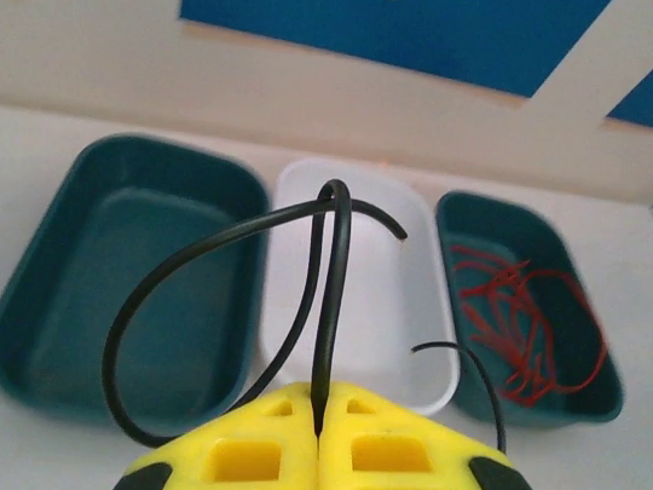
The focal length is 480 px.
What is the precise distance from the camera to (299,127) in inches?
21.88

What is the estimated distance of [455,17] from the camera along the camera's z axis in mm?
473

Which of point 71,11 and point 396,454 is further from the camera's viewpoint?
point 71,11

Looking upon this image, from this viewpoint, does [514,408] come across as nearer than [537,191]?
Yes

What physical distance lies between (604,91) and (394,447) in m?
0.648

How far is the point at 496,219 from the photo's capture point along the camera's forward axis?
1.825ft

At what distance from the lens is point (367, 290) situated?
1.568ft

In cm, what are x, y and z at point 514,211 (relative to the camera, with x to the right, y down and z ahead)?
(21.5, -3.9, 54.7)

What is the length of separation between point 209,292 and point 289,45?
0.255 meters

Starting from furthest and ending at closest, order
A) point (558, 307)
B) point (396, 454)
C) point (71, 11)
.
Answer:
point (558, 307) > point (71, 11) > point (396, 454)

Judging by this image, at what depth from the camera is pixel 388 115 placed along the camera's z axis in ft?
1.853

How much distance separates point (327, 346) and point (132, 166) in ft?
1.281

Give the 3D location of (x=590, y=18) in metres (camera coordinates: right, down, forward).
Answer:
(0.278, -0.238, 0.498)

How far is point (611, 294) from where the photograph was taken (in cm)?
61.6

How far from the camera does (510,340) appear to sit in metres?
0.506

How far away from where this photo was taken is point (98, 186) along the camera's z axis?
0.413 m

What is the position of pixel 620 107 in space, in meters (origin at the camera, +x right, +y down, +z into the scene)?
(0.378, -0.177, 0.612)

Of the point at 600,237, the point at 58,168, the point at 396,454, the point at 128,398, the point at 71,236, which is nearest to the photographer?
the point at 396,454

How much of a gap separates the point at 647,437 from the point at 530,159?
0.363 metres

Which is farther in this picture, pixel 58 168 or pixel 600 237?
pixel 600 237

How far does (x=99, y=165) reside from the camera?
399 mm

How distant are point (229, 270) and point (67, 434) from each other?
0.590ft

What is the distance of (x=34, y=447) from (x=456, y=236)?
45.5cm
